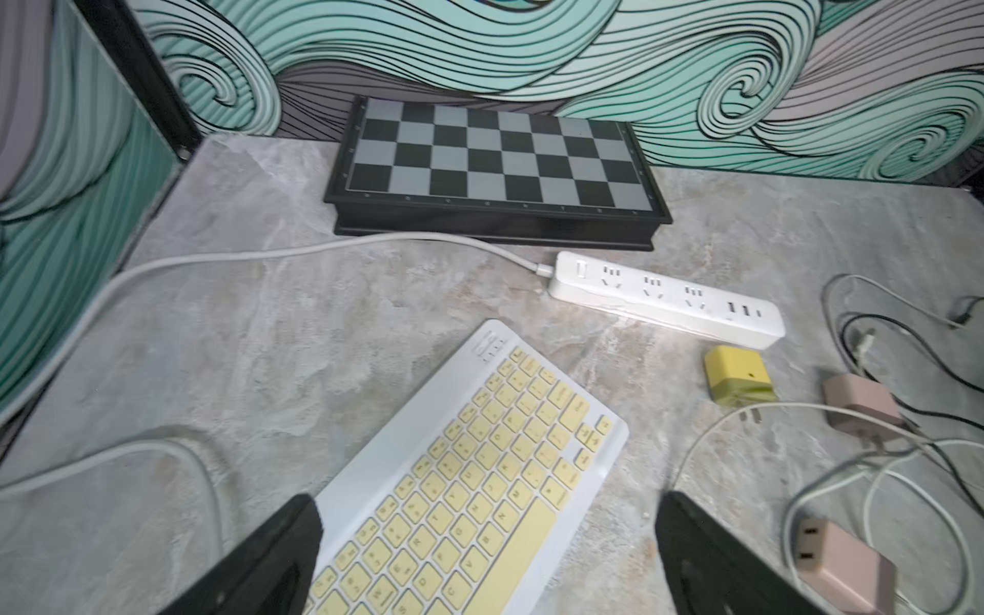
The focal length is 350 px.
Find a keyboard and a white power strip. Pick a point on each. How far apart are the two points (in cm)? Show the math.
Keyboard: at (452, 511), depth ≈ 24.8 cm
White power strip: at (643, 295), depth ≈ 33.6 cm
Gap in the image plane ≈ 23.2 cm
Depth gap = 33.6 - 24.8 = 8.8 cm
Total distance = √(gap in the image plane² + depth gap²) = √(23.2² + 8.8²) = 24.8 cm
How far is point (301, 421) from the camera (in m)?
0.266
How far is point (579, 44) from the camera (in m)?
0.409
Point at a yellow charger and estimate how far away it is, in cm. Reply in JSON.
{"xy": [739, 383], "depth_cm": 29.3}
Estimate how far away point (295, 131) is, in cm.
46.7
